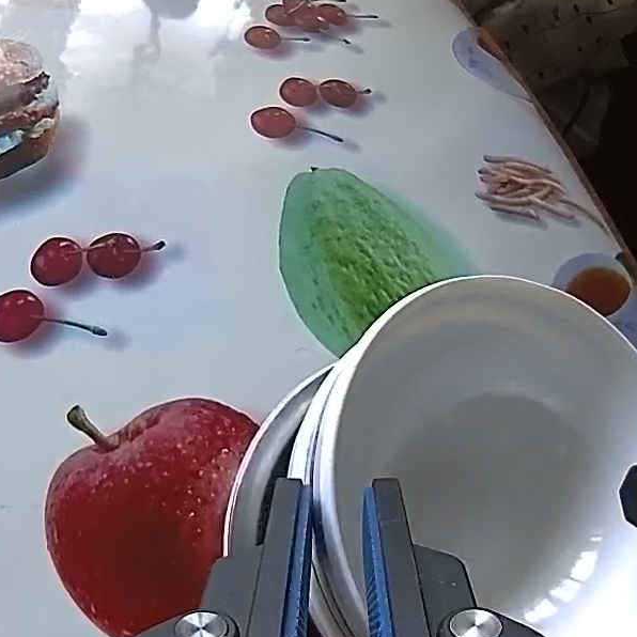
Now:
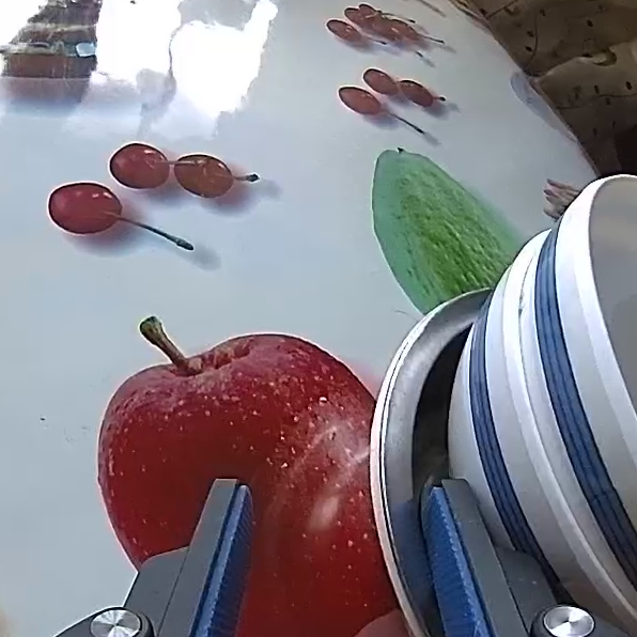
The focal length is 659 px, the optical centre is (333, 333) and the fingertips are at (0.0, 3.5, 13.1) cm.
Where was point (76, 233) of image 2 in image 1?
[8, 342]
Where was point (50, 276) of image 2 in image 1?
out of view
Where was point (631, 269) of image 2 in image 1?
[436, 373]
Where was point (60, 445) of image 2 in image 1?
[18, 523]
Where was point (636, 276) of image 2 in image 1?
[442, 378]
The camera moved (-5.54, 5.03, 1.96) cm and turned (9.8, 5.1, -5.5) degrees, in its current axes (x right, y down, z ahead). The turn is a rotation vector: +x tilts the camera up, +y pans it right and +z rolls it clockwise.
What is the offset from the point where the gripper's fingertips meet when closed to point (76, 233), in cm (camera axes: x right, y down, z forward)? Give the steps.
Match in image 1: (8, 342)
Lens distortion: large, but it has little effect on this depth
Corrected for the turn = (8, 342) rotated by (-9.8, -5.1, 5.5) degrees = (-78, 423)
Parallax in y = 423 - 233 = 190 px
Pixels from centre = 423 - 333 = 90 px
Depth = (focal length * move down - pixels from centre * move ahead) / parallax = (659 * 5.03 - 90 * 1.96) / 190 = (3314.77 - 176.4) / 190 = 3138.37 / 190 = 16.5 cm
Right of the camera: about -6.9 cm
Down from the camera: about -2.7 cm
Offset = (right, down, depth) - fingertips = (-6.9, -2.7, 16.5) - (0.0, 3.5, 13.1) = (-6.9, -6.2, 3.4) cm
Is that point where the fingertips would close? no
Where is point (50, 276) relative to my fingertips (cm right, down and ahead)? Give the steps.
Match in image 1: out of view, so can't triangulate
Depth by eye: about 15.2 cm
Right of the camera: about -7.0 cm
Down from the camera: about -1.4 cm
Offset = (right, down, depth) - fingertips = (-7.0, -1.4, 15.2) - (0.0, 3.5, 13.1) = (-7.0, -4.9, 2.1) cm
Is that point where the fingertips would close? no
